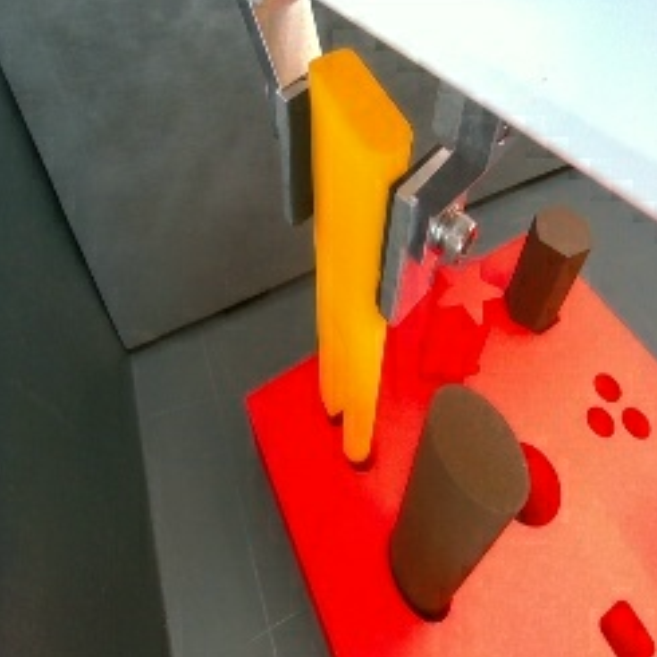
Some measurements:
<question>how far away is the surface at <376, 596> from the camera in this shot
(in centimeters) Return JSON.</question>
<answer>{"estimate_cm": 19.6}</answer>
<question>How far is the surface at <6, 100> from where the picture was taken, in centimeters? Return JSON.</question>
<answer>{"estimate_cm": 27.6}</answer>
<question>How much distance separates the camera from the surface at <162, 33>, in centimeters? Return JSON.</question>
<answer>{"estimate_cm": 29.6}</answer>
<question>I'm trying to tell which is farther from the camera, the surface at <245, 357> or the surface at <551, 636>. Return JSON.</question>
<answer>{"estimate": "surface at <245, 357>"}</answer>
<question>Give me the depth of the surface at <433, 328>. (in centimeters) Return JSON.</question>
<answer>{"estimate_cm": 22.4}</answer>
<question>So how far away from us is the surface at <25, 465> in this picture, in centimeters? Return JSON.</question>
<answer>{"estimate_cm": 18.6}</answer>
